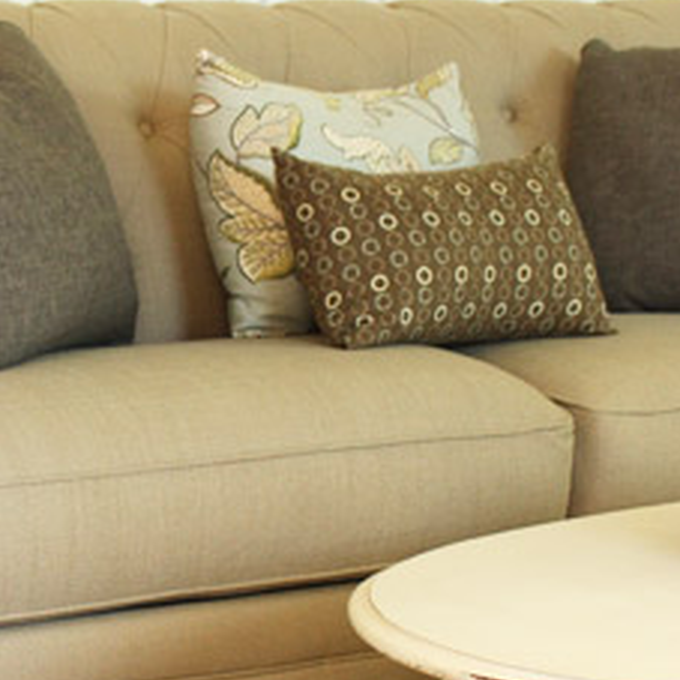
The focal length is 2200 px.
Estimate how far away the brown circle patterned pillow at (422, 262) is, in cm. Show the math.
Edges: (294, 252), (594, 250)
True span ~ 35.4 cm
Apparent span = sqrt((594 - 294)**2 + (252 - 250)**2) = 300 px
Distance = focal length * true span / apparent span = 2200 * 35.4 / 300 = 259.6 cm
